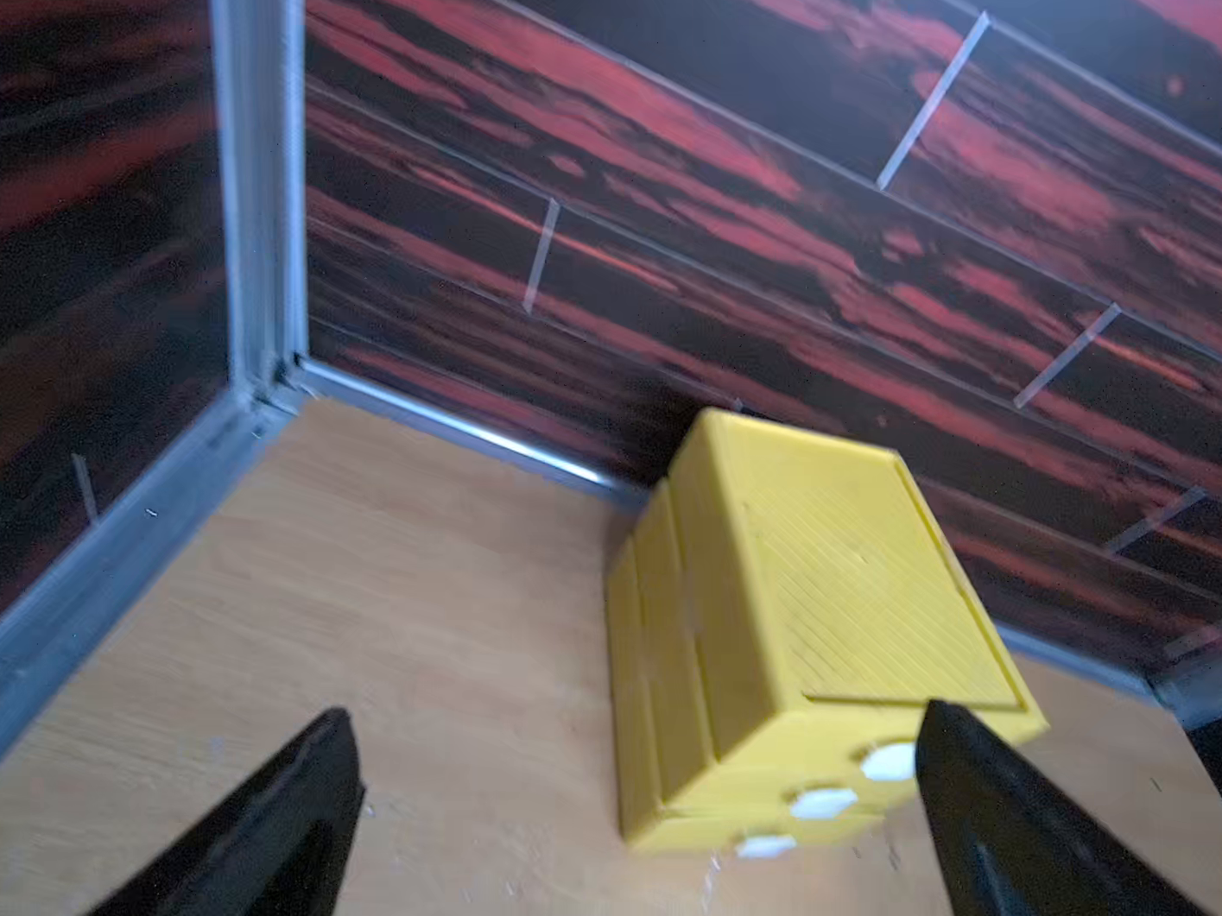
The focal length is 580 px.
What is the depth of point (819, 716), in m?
0.28
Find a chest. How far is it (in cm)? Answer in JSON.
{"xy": [813, 598], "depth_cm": 33.2}
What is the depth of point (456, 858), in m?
0.37
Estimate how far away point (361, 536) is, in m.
0.50
